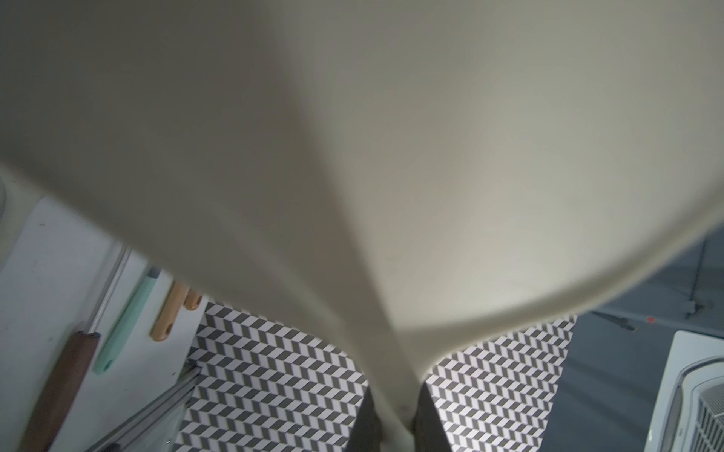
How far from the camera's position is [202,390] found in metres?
0.562

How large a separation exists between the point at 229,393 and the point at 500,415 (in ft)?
2.294

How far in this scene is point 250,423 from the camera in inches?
22.81

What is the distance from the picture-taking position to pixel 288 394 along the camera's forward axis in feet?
1.957

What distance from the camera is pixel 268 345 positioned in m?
0.592

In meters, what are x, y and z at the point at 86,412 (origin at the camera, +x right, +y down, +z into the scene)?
(-0.365, 0.198, 0.311)

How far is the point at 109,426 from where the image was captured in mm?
365

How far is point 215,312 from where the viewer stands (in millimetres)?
572

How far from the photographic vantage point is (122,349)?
12.82 inches

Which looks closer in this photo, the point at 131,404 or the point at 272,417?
the point at 131,404

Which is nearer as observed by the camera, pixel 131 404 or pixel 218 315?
pixel 131 404

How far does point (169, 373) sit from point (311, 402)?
11.75 inches

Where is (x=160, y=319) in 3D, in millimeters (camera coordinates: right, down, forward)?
(-340, 115, 387)

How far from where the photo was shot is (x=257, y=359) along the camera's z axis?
0.586 metres

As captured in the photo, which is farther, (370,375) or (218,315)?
(218,315)

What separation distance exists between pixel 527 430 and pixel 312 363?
0.635 m

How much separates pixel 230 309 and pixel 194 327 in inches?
2.90

